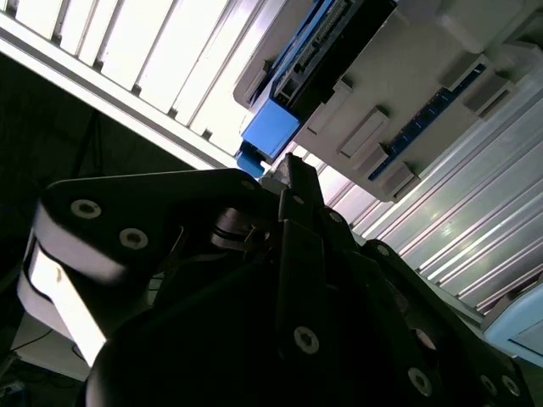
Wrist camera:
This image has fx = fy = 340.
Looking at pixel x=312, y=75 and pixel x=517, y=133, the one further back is pixel x=517, y=133.
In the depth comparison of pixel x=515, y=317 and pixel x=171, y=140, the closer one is pixel x=171, y=140.
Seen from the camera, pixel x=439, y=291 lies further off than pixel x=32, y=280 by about 368 mm.
